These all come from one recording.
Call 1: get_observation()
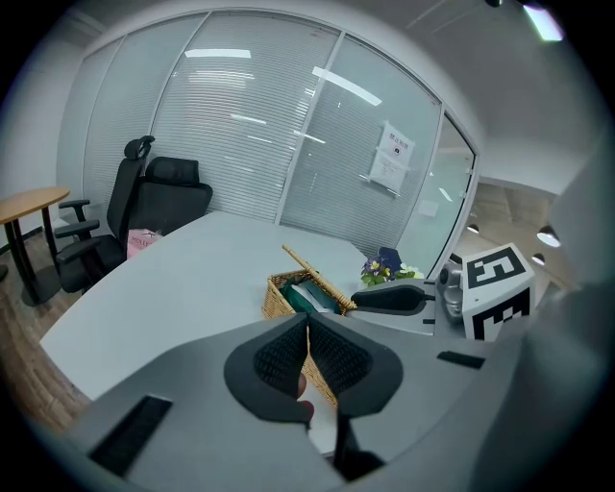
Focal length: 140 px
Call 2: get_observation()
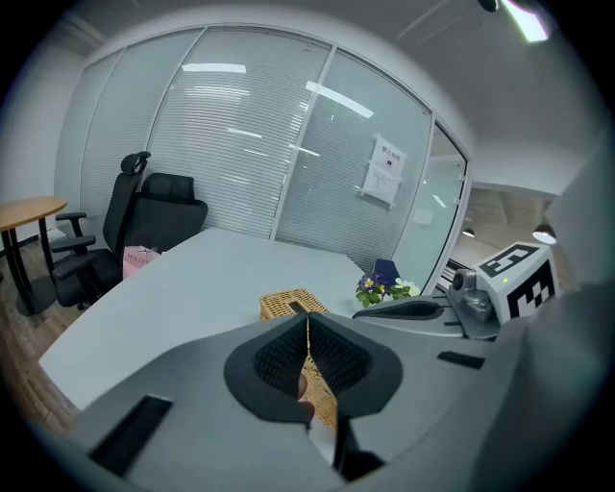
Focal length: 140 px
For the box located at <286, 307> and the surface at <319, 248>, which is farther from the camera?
the surface at <319, 248>
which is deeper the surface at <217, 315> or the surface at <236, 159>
the surface at <236, 159>
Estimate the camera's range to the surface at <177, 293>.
~0.298m
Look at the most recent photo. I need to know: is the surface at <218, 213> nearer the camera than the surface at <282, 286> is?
no
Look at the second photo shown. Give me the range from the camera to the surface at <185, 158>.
~0.689m
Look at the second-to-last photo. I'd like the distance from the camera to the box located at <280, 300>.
~0.241m
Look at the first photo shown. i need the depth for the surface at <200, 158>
~0.714m
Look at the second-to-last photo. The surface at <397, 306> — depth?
~0.169m
